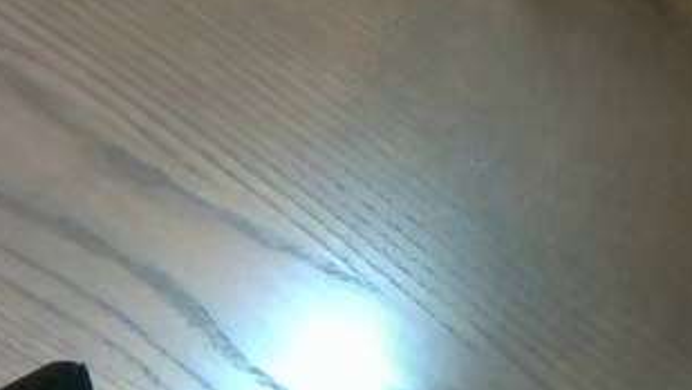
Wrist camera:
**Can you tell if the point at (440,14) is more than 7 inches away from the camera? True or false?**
true

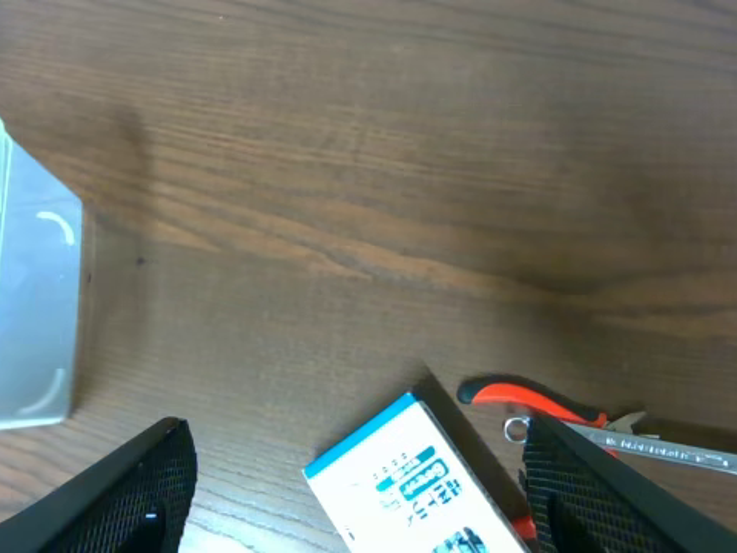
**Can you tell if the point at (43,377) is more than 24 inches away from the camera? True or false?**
false

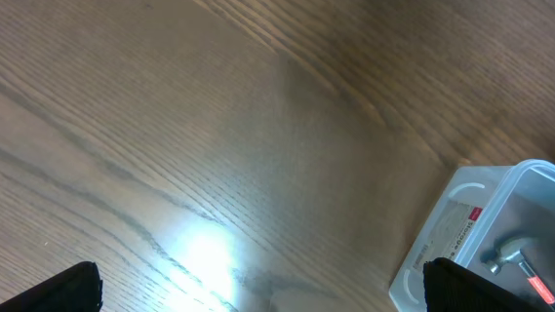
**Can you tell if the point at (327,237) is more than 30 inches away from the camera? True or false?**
false

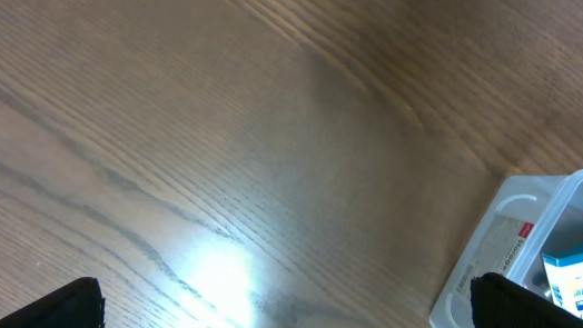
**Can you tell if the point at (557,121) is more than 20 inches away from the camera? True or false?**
false

